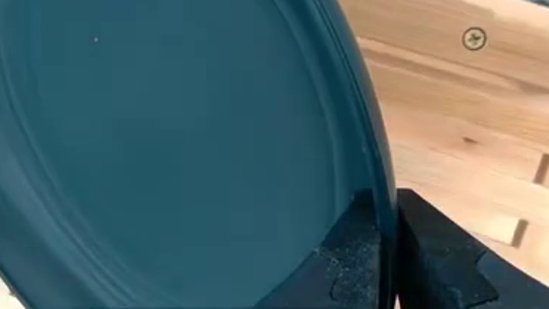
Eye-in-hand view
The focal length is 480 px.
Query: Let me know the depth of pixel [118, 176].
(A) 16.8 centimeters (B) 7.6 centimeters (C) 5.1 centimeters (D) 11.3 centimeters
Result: A
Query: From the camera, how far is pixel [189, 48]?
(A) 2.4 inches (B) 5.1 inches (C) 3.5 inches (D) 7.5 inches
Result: B
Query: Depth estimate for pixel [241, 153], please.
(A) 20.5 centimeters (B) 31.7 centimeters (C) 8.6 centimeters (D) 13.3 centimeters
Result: D
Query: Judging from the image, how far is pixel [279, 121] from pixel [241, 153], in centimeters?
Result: 1.7 centimeters
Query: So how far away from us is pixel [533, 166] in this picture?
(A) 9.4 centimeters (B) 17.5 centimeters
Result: B
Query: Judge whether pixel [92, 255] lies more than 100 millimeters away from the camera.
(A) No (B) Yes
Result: B
